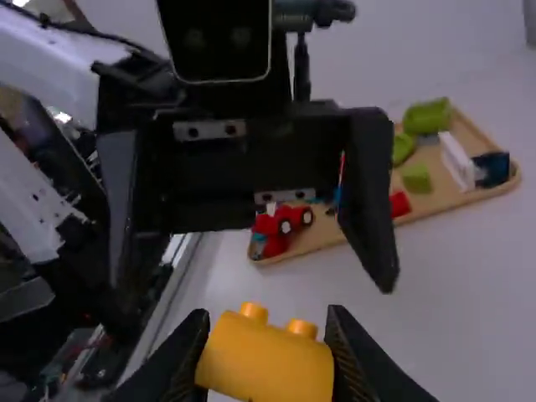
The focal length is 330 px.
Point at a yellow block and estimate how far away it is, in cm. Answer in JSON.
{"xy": [254, 360], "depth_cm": 7.8}
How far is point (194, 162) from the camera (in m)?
0.180
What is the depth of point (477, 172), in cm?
39.7
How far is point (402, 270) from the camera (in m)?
0.373
